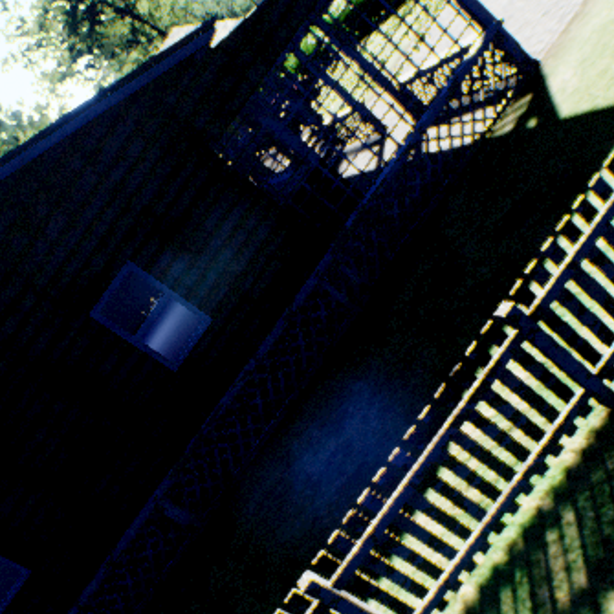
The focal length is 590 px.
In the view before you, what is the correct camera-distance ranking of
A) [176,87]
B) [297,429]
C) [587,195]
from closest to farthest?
1. [587,195]
2. [176,87]
3. [297,429]

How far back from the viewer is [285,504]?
26.1 ft

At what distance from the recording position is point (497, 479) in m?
5.25

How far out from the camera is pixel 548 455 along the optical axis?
498cm

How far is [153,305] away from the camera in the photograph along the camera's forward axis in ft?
92.0

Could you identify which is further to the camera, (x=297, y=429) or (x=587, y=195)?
(x=297, y=429)

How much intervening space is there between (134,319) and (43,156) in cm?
2068

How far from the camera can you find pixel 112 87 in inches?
312

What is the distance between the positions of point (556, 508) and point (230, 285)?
19.6ft

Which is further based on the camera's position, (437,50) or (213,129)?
(437,50)

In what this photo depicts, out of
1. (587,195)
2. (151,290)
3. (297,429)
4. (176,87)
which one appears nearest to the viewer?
(587,195)

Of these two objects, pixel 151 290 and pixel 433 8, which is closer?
pixel 433 8

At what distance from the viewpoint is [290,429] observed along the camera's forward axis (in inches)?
367

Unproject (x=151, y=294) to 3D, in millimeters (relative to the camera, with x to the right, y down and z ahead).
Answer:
(-7708, -557, 28330)

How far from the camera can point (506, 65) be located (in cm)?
1096

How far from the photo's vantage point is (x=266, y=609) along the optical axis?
265 inches

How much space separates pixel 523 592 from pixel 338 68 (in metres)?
31.2

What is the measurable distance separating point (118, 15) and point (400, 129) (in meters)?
43.9

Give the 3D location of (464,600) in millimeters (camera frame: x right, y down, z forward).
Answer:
(1263, 2388, 4685)

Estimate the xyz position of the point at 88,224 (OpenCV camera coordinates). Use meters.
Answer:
(-3.25, -1.20, 8.57)

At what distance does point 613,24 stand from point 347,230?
4716 mm

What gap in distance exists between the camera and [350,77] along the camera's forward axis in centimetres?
2663

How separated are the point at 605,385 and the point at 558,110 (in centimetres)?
543
